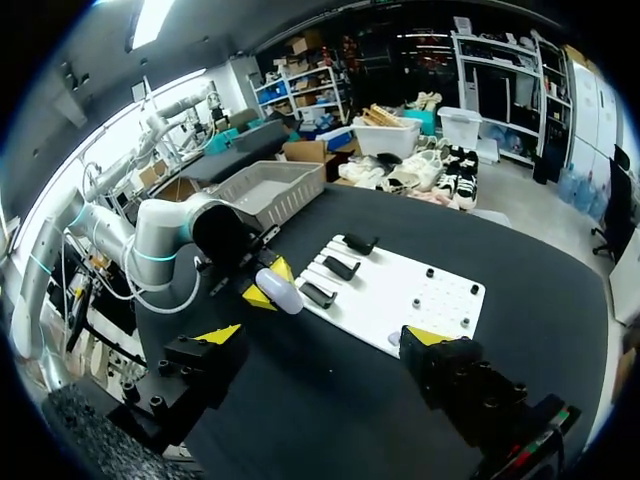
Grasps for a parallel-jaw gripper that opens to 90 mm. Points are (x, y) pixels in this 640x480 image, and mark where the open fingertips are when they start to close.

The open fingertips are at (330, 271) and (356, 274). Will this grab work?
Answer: No

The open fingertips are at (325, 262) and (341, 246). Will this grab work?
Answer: No

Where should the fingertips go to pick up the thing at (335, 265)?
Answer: [[335, 282], [349, 263]]

